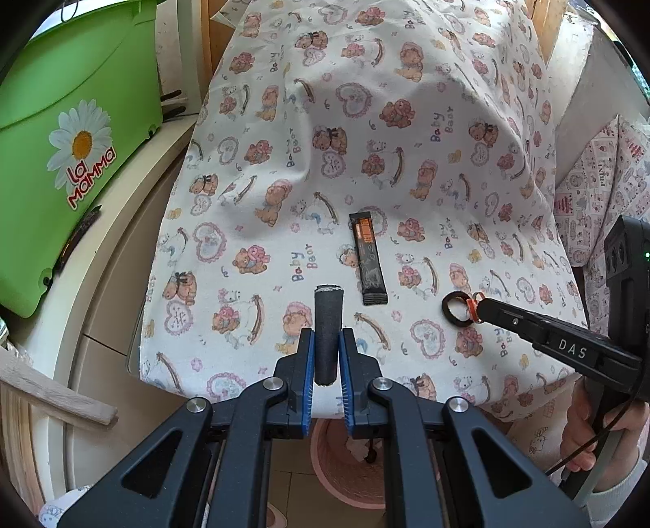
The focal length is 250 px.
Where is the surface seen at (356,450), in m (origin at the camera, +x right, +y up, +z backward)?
(0.075, -0.413, -0.462)

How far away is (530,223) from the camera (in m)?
0.282

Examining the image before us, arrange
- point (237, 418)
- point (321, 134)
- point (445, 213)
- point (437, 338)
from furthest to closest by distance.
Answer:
point (445, 213) > point (321, 134) > point (437, 338) > point (237, 418)

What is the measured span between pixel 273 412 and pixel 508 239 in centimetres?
34.5

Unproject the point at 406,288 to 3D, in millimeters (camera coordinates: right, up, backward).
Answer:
(76, -16, -219)

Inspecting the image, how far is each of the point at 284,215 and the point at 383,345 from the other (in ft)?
0.500

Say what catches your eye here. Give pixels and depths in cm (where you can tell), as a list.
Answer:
- bright green plastic box (69, 134)
- white cloth (366, 171): 23.9 cm
- pink bin (345, 467): 42.3 cm

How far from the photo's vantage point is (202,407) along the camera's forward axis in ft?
0.213

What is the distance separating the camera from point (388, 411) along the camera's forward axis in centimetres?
6.7

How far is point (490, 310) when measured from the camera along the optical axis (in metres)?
0.164

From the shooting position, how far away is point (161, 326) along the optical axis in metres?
0.167

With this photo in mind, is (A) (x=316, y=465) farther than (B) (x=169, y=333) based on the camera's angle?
Yes

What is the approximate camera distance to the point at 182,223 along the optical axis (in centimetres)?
23.0

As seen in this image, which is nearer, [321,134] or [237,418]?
[237,418]

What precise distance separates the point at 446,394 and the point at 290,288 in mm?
160

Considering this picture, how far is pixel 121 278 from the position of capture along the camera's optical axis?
23.7cm

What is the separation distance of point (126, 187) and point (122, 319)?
0.173 metres

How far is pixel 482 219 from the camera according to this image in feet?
0.885
